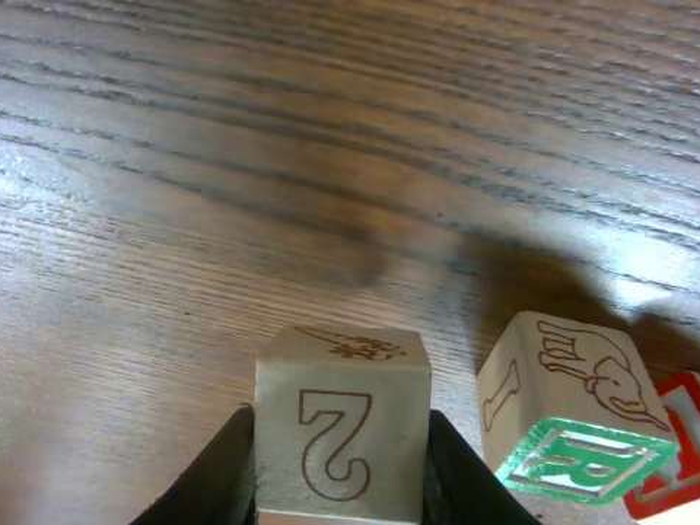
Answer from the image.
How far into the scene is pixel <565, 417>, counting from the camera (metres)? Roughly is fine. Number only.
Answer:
0.09
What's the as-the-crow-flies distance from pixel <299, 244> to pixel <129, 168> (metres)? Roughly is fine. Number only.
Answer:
0.04
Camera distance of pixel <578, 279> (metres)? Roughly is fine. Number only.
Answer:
0.11
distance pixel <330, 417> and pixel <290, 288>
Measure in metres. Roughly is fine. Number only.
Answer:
0.04
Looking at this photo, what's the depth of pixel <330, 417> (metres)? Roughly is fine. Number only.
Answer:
0.08
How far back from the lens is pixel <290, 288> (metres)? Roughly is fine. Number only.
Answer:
0.12
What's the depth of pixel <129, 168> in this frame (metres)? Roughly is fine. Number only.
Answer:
0.10
